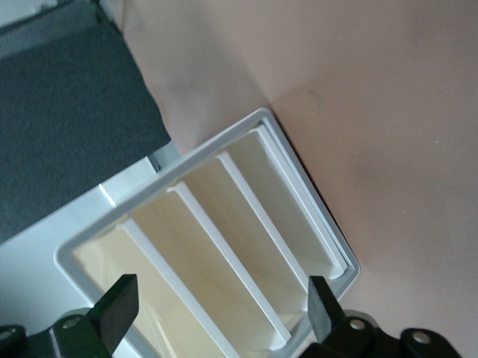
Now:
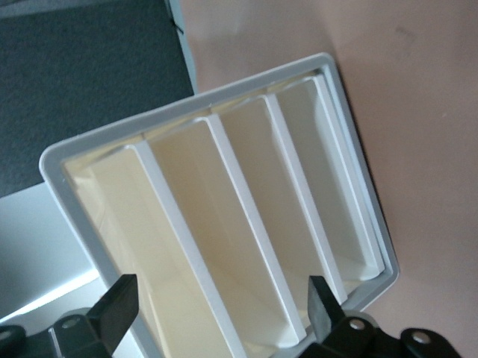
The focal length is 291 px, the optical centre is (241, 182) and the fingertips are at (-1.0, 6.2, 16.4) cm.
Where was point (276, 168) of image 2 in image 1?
[241, 207]
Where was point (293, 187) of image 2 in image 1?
[257, 220]
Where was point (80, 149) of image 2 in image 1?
[83, 239]
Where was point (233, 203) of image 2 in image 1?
[210, 246]
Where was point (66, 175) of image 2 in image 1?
[75, 260]
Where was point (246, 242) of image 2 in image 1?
[228, 272]
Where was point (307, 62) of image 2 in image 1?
[249, 119]
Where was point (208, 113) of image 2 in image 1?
[176, 182]
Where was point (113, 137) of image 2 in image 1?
[106, 223]
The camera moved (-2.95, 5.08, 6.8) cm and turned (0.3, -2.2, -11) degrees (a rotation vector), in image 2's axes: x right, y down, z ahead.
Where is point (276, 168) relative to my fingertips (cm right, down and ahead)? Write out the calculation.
Match in image 1: (241, 207)
Lens distortion: small
Without the rotation = (241, 207) rotated by (-0.3, 2.2, 11) degrees = (247, 209)
Shift in y = 209 − 168 = 41 px
Pixels from centre = 209 − 182 = 27 px
Depth = (focal length × move down − pixels from centre × move ahead) / shift = (291 × 5.08 − 27 × 6.8) / 41 = (1478.28 − 183.6) / 41 = 1294.68 / 41 = 31.6 cm
Right of the camera ≈ 3.9 cm
Down from the camera ≈ -1.4 cm
Offset = (right, down, depth) − fingertips = (3.9, -1.4, 31.6) − (-1.0, 6.2, 16.4) = (4.9, -7.6, 15.2) cm
Between the fingers? no
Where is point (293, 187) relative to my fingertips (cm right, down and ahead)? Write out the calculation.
Match in image 1: (257, 220)
Lens distortion: small
Without the rotation = (257, 220) rotated by (-0.3, 2.2, 11) degrees = (260, 225)
Shift in y = 225 − 187 = 38 px
Pixels from centre = 225 − 182 = 43 px
Depth = (focal length × move down − pixels from centre × move ahead) / shift = (291 × 5.08 − 43 × 6.8) / 38 = (1478.28 − 292.4) / 38 = 1185.88 / 38 = 31.2 cm
Right of the camera = (x − centre x) × depth / focal length = (293 − 241) × 31.2 / 291 = 5.6 cm
Down from the camera = (y − centre y) × depth / focal length = (187 − 182) × 31.2 / 291 = 0.5 cm
Offset = (right, down, depth) − fingertips = (5.6, 0.5, 31.2) − (-1.0, 6.2, 16.4) = (6.6, -5.7, 14.8) cm
Between the fingers? no
